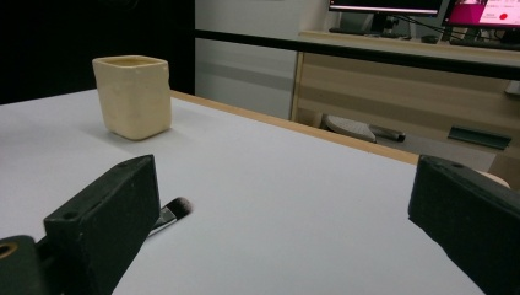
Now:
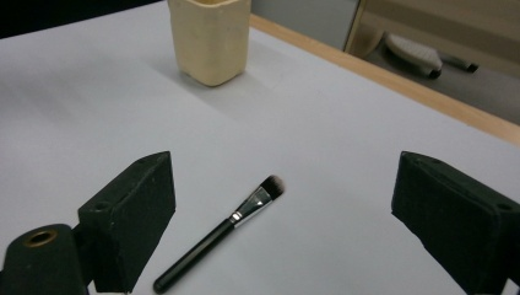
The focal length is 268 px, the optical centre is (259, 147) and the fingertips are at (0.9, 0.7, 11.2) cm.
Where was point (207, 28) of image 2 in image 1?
[126, 85]
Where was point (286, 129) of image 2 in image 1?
[202, 165]
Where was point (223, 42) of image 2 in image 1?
[143, 97]
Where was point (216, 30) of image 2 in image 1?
[135, 87]
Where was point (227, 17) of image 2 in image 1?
[144, 77]
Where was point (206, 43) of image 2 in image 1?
[126, 98]
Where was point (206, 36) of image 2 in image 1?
[126, 92]
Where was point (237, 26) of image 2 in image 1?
[155, 85]
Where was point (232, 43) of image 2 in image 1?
[152, 99]
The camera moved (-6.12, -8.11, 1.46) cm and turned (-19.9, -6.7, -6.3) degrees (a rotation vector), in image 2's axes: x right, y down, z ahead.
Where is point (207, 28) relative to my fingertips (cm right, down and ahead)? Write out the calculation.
Match in image 1: (126, 85)
Lens distortion: small
With the camera's turn undone = (126, 85) rotated by (19.9, 6.7, 6.3) degrees = (159, -35)
Shift in y = -35 - 28 = -63 px
Pixels from centre = -35 - 147 = -182 px
Depth = (focal length * move down - pixels from centre * move ahead) / shift = (268 * (-8.11) - (-182) * 1.46) / (-63) = (-2173.48 - (-265.72)) / (-63) = -1907.76 / (-63) = 30.3 cm
Right of the camera = (x - centre x) * depth / focal length = (207 - 259) * 30.3 / 268 = -5.9 cm
Down from the camera = (y - centre y) * depth / focal length = (28 - 147) * 30.3 / 268 = -13.5 cm
Offset = (right, down, depth) - fingertips = (-5.9, -13.5, 30.3) - (0.9, 0.7, 11.2) = (-6.8, -14.2, 19.1) cm
Between the fingers? no
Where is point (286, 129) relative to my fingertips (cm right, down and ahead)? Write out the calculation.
Match in image 1: (202, 165)
Lens distortion: small
With the camera's turn undone = (202, 165) rotated by (19.9, 6.7, 6.3) degrees = (236, 66)
Shift in y = 66 - 129 = -63 px
Pixels from centre = 66 - 147 = -81 px
Depth = (focal length * move down - pixels from centre * move ahead) / shift = (268 * (-8.11) - (-81) * 1.46) / (-63) = (-2173.48 - (-118.26)) / (-63) = -2055.22 / (-63) = 32.6 cm
Right of the camera = (x - centre x) * depth / focal length = (286 - 259) * 32.6 / 268 = 3.3 cm
Down from the camera = (y - centre y) * depth / focal length = (129 - 147) * 32.6 / 268 = -2.2 cm
Offset = (right, down, depth) - fingertips = (3.3, -2.2, 32.6) - (0.9, 0.7, 11.2) = (2.4, -2.9, 21.4) cm
Between the fingers? no
